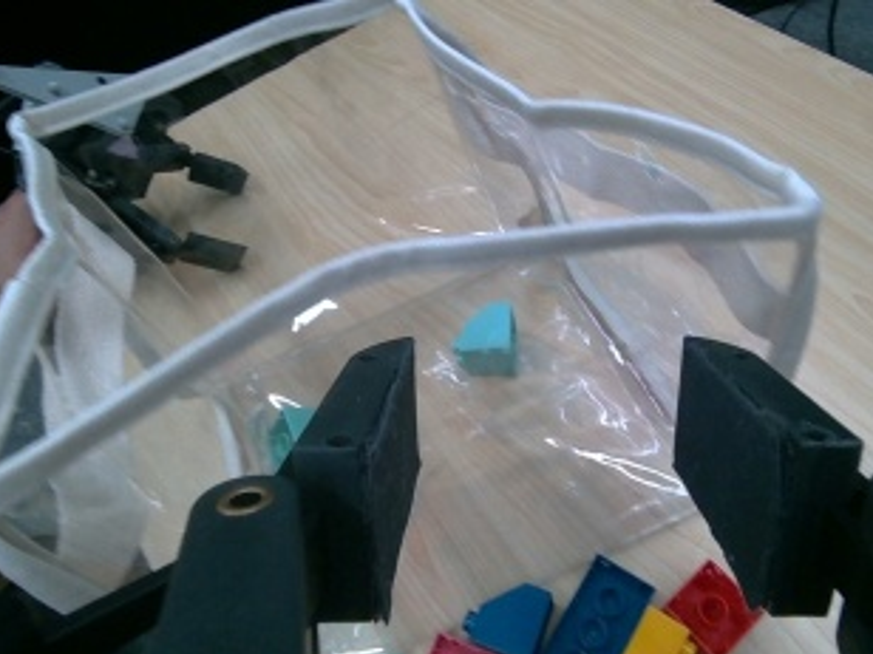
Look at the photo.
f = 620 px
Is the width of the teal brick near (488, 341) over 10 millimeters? Yes
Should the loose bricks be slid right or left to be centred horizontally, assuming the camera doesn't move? Left
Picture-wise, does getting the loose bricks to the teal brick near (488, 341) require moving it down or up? Up
